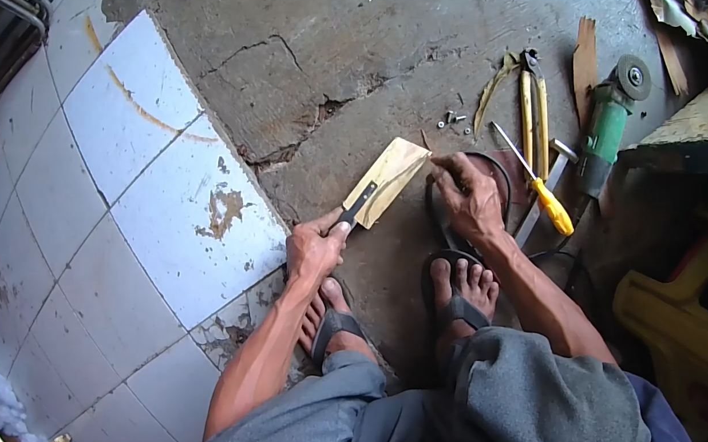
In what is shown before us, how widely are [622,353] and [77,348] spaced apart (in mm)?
1260

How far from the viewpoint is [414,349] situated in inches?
23.69

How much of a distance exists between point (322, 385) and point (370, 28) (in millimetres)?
525

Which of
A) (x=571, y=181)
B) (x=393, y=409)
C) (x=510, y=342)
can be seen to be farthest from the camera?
(x=571, y=181)

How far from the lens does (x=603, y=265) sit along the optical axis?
53.0 cm

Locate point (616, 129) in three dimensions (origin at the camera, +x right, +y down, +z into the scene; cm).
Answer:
(42.3, -15.8, 44.1)

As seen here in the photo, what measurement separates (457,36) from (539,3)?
0.594 feet

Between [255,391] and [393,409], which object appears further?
[393,409]

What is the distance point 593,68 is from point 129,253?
0.935 meters

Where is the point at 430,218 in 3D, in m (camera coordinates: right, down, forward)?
(0.124, -0.005, 0.558)

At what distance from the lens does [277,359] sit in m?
0.408

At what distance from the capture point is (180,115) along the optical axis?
1.794 feet

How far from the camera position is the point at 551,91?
1.631 ft

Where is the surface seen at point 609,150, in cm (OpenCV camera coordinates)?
(41.0, -12.2, 45.0)

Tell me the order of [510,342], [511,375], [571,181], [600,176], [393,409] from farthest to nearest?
1. [571,181]
2. [600,176]
3. [393,409]
4. [510,342]
5. [511,375]

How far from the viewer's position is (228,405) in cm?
35.0

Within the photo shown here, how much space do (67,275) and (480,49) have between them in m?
0.971

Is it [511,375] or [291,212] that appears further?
[291,212]

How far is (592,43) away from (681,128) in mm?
214

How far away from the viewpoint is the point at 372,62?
1.710ft

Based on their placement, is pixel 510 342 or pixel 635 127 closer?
pixel 510 342

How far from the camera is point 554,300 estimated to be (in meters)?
0.357

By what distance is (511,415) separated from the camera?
195 mm
